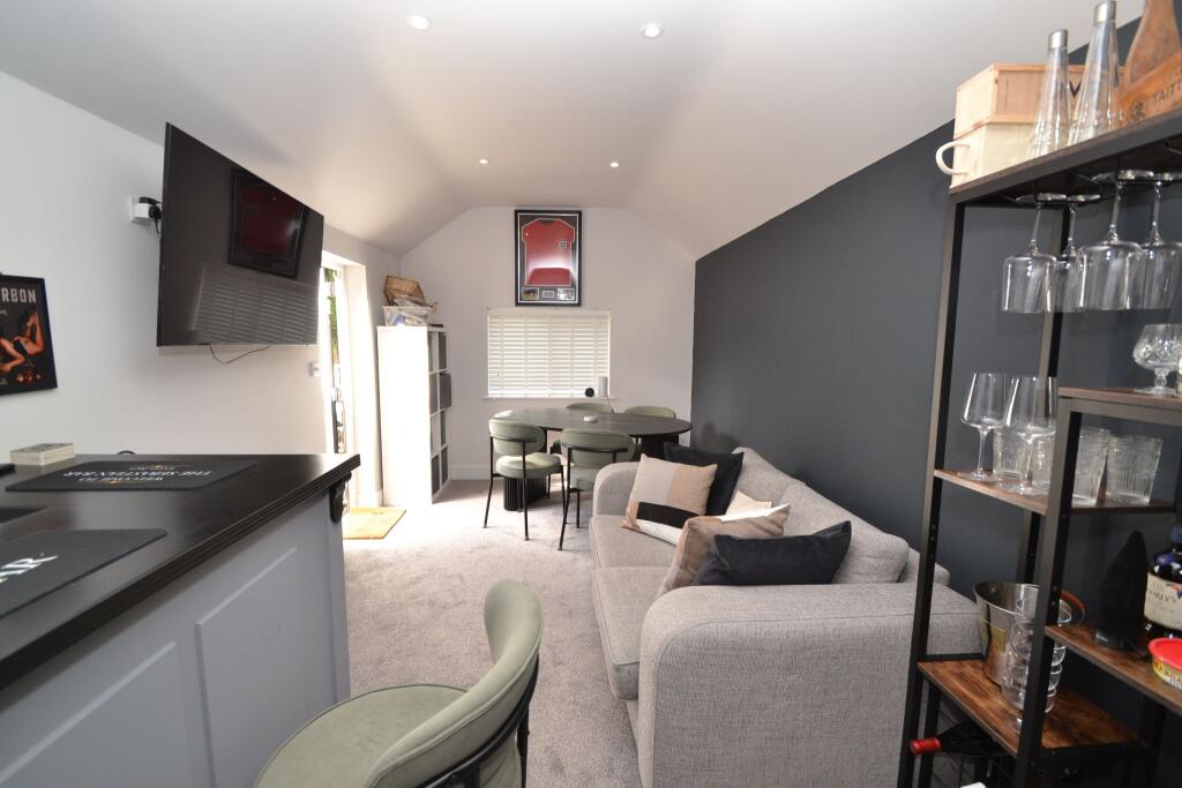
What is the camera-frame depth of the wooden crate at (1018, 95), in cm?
114.4
